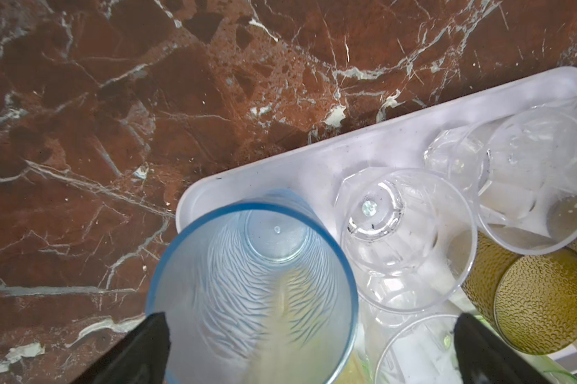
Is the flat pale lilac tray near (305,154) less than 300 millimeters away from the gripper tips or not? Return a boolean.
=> True
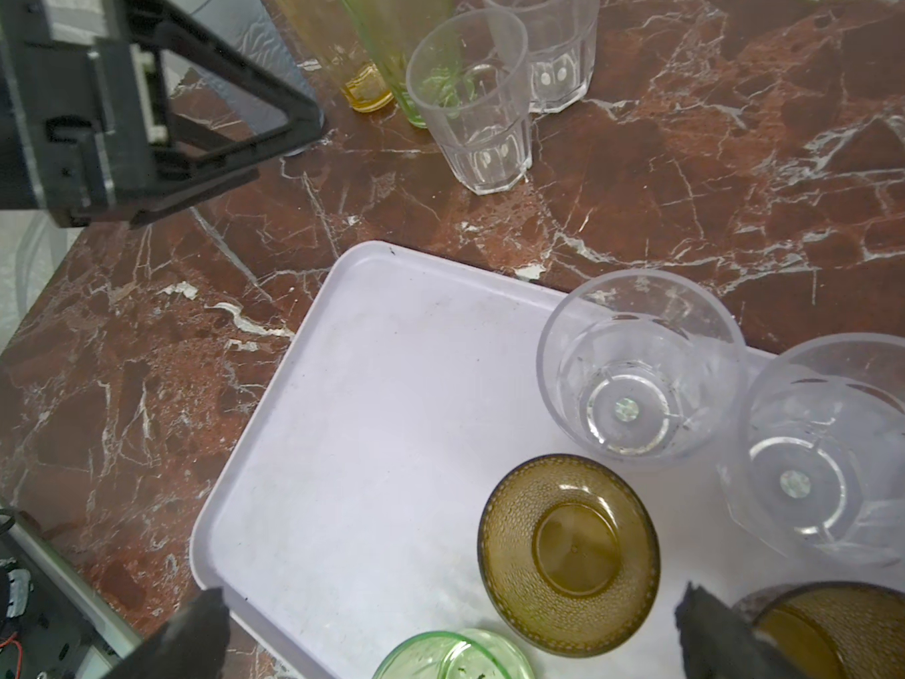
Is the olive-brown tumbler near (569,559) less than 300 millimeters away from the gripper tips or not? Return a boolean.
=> True
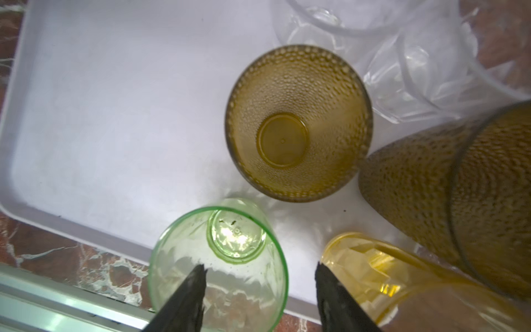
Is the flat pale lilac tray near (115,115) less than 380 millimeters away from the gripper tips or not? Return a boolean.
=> True
